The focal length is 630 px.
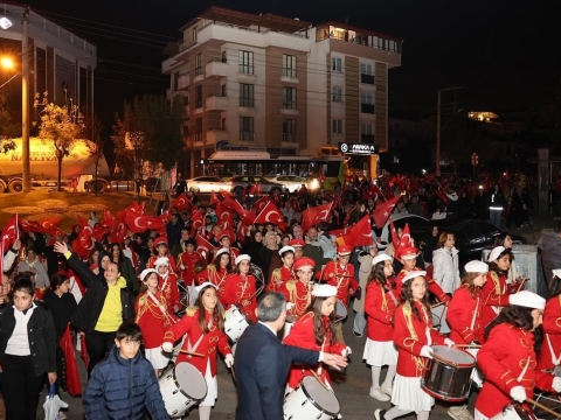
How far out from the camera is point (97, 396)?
469cm

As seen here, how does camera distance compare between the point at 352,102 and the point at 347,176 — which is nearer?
the point at 347,176

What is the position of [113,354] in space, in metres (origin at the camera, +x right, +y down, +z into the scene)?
(-1.28, 1.11, 4.81)

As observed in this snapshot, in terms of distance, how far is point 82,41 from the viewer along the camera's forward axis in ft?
225

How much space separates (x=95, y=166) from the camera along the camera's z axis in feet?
137

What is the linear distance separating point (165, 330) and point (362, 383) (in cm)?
296

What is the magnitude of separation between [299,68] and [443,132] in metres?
18.0

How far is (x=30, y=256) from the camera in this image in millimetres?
11015

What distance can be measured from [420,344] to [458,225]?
1038 cm

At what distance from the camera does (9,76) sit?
52354 mm

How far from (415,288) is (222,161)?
36.4 m

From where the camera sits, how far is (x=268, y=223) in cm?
1512

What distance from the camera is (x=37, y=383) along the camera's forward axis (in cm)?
620

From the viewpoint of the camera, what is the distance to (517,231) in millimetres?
21483

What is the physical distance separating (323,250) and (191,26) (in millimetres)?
50923

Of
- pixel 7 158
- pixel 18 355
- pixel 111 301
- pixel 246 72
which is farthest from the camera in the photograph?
pixel 246 72

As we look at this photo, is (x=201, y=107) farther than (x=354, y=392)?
Yes

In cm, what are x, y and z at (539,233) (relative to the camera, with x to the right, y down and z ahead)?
(851, 79, 2058)

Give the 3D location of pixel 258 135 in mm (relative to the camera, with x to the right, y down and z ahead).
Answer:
(-1916, -6594, 55524)

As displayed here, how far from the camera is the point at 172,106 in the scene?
3482 cm

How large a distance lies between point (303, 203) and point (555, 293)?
16.5 meters

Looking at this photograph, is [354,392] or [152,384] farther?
[354,392]

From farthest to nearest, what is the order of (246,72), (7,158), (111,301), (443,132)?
1. (443,132)
2. (246,72)
3. (7,158)
4. (111,301)
